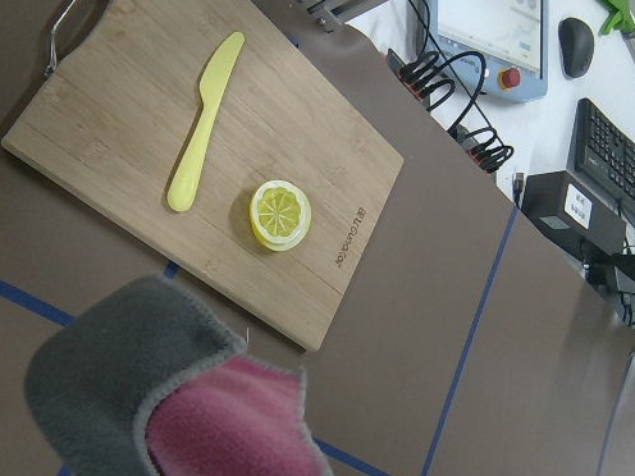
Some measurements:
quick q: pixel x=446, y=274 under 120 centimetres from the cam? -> yes
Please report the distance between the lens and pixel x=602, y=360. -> Close to 95.8 centimetres.
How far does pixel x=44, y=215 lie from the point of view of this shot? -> Its depth is about 44.1 centimetres.
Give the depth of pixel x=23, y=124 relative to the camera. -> Estimated at 42.1 centimetres.
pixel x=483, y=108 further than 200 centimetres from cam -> no
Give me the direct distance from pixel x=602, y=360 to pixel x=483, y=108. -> Around 44.7 centimetres.
